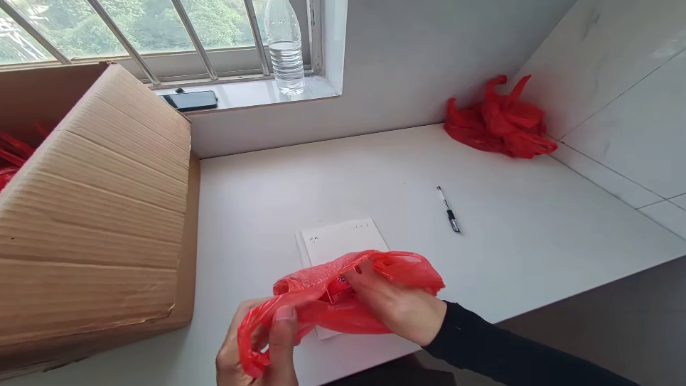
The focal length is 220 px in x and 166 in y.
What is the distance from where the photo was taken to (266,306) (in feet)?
0.56

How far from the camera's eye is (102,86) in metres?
0.27

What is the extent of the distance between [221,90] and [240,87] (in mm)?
47

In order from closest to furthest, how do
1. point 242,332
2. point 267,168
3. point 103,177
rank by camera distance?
point 242,332, point 103,177, point 267,168

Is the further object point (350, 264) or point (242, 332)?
point (350, 264)

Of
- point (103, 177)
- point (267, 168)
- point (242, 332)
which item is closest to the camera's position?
point (242, 332)

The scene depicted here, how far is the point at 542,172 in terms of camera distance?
0.59 metres

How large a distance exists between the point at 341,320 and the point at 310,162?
0.44 m

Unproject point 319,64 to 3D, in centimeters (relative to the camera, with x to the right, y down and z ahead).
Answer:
(-6.0, -42.8, 54.4)

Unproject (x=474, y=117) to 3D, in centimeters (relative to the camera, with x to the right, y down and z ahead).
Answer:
(38.1, -29.1, 66.7)

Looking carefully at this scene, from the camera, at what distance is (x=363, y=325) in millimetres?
267

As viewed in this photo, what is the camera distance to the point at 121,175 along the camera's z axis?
0.24 m

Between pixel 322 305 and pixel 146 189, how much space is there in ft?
0.93

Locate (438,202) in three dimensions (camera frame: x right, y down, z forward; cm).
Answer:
(21.0, 2.7, 51.3)

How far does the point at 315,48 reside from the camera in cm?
51.6

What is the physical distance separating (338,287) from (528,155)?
63.8cm

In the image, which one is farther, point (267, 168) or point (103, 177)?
point (267, 168)

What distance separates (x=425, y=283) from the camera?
10.71 inches

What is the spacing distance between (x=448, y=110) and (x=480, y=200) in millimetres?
366

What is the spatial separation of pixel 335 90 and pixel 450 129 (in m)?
0.38

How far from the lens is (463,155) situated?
0.63 metres

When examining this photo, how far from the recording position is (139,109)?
0.31 m
